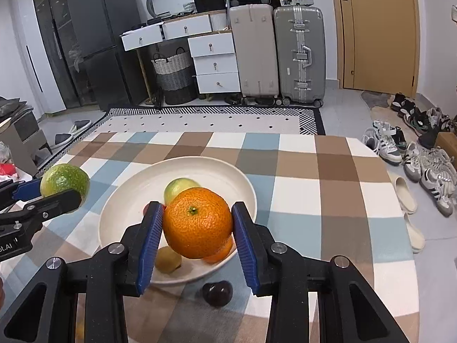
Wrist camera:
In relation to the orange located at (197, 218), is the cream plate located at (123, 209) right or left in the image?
Left.

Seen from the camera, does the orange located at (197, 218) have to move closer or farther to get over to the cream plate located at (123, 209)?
Farther.

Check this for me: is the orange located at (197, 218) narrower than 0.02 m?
No.

